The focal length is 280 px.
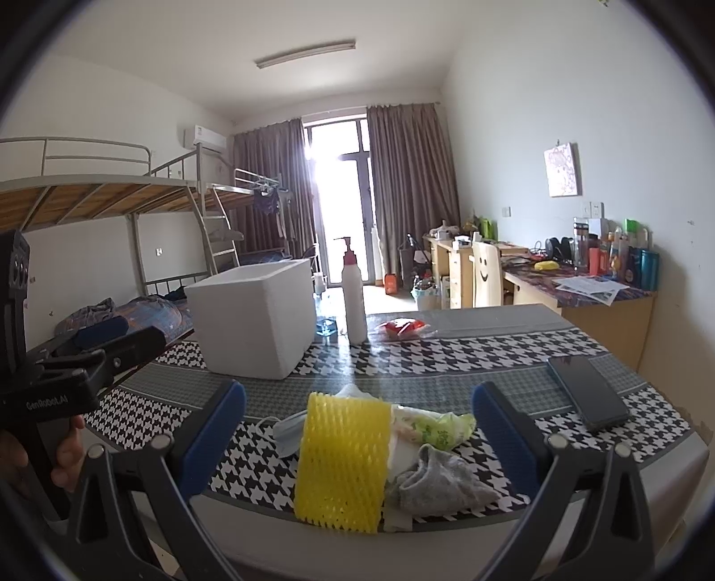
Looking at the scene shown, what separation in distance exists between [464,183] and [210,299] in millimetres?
3497

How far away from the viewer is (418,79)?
2888mm

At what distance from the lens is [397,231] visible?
12.453ft

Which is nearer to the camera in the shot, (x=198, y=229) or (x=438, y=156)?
(x=198, y=229)

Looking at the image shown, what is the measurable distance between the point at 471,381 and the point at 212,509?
0.35 meters

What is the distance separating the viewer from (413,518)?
16.9cm

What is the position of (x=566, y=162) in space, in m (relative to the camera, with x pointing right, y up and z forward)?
(1.148, 0.780, 1.023)

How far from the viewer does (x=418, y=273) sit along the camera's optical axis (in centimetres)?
335.5

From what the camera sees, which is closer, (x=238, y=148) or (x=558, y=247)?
(x=558, y=247)

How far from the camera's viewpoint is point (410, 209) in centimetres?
370.5

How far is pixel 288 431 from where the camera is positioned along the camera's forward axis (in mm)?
243

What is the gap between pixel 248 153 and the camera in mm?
3644

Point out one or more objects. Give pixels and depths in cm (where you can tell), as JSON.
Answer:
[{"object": "pump bottle", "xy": [354, 296], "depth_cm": 49.0}, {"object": "green-printed wrapper", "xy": [436, 427], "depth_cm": 24.0}, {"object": "red packet", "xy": [400, 326], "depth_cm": 52.2}, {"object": "black phone", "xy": [586, 391], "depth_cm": 24.7}, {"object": "grey sock", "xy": [440, 481], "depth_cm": 16.7}, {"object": "yellow foam net", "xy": [342, 461]}]

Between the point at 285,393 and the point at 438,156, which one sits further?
the point at 438,156

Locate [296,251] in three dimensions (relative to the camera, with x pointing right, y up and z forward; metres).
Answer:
(-0.919, 0.782, 3.971)

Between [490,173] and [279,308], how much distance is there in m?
2.64

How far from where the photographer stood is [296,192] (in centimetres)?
373.9

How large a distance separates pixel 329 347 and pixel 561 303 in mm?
631
